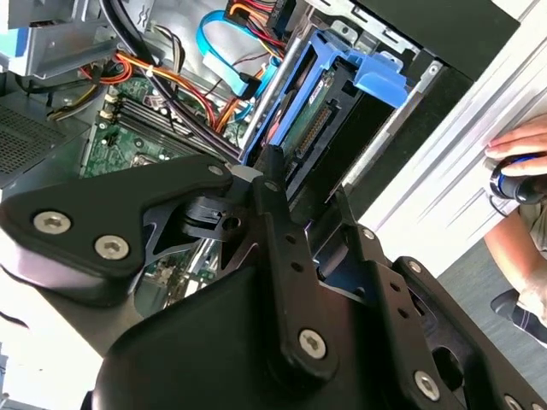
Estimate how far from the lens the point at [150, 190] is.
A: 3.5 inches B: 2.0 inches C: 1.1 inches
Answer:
A: 3.5 inches
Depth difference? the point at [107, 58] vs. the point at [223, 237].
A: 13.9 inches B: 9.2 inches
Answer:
B: 9.2 inches
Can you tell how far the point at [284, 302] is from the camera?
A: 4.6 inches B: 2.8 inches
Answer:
B: 2.8 inches
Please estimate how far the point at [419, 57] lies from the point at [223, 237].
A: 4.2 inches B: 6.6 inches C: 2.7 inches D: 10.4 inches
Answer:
B: 6.6 inches
